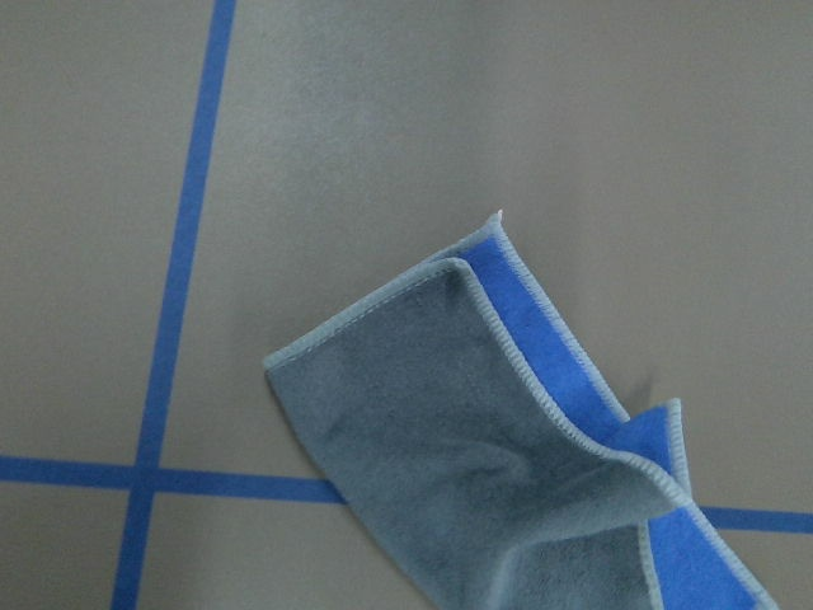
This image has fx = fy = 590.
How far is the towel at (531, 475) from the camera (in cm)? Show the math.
Real size ≈ 13.0 cm
Edges: (395, 560), (628, 415)
Apparent size = √((628 − 395)² + (560 − 415)²) = 274 px
Distance from the camera = focal length × real size ÷ apparent size = 590 × 13.0 ÷ 274 = 28.0 cm
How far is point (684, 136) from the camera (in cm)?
31.4
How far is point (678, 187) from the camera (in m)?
0.310
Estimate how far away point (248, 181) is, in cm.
27.4
